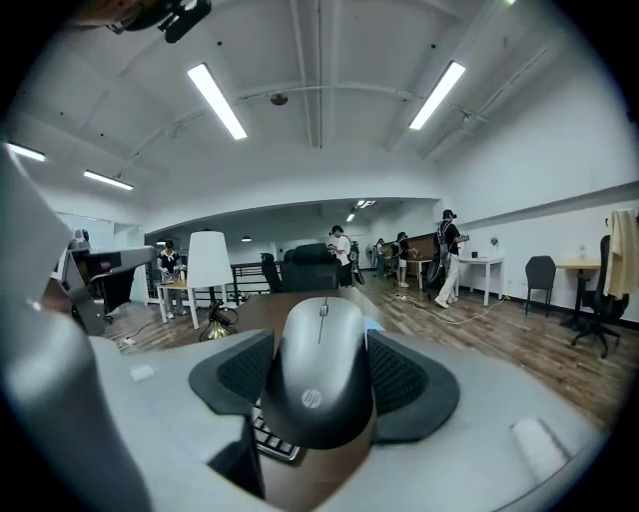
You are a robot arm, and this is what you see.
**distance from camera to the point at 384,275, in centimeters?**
605.1 cm

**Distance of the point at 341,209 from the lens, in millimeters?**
5340 mm

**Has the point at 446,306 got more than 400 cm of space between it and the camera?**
nope

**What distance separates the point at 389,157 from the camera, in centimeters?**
301.1 cm

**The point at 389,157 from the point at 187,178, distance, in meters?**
5.195 m

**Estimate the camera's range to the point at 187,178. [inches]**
117.2 in

